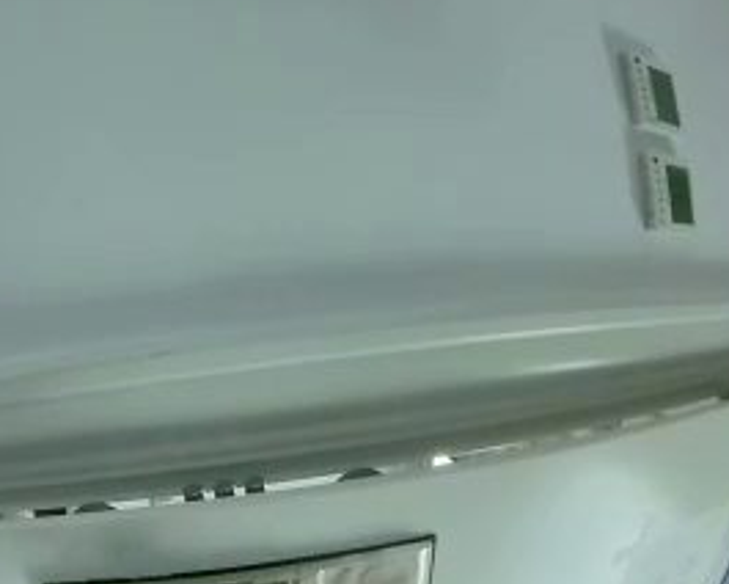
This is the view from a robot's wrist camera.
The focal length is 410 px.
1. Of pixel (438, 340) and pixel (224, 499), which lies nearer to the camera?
Pixel (224, 499).
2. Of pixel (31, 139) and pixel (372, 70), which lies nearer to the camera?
Pixel (31, 139).
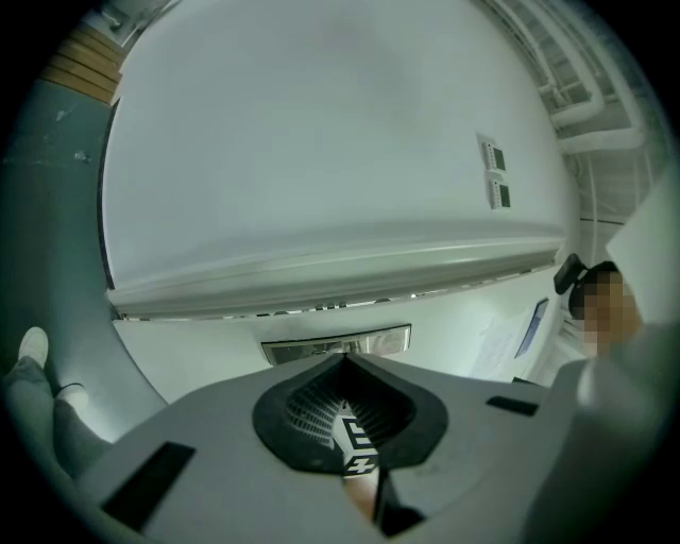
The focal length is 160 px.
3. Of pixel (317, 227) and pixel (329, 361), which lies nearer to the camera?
Pixel (329, 361).
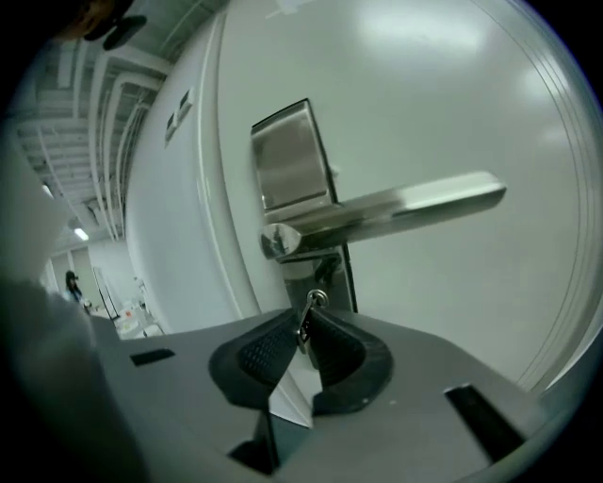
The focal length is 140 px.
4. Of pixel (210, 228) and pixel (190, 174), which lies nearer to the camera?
Pixel (210, 228).
